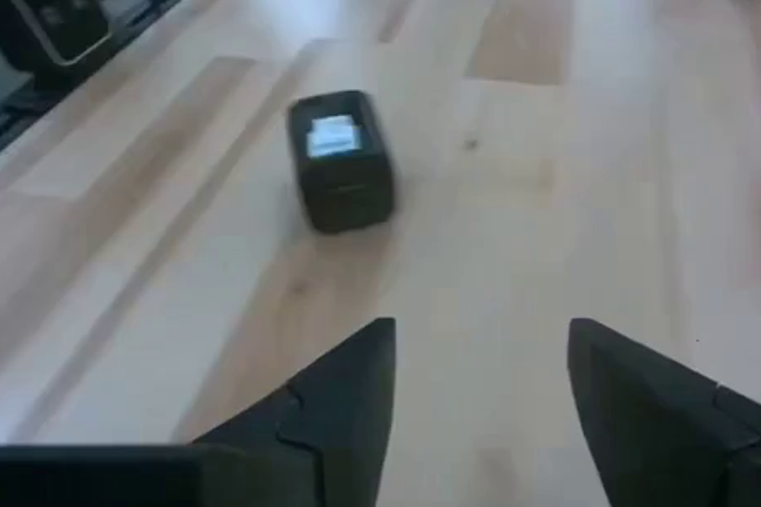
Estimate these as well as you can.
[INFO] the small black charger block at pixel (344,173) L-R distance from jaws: 40 mm to the left
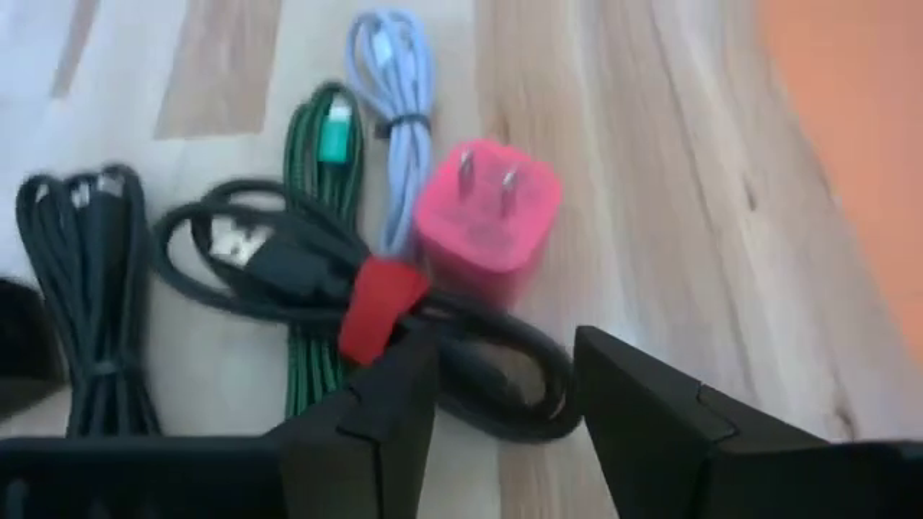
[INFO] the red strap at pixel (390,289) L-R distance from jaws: 31 mm to the left
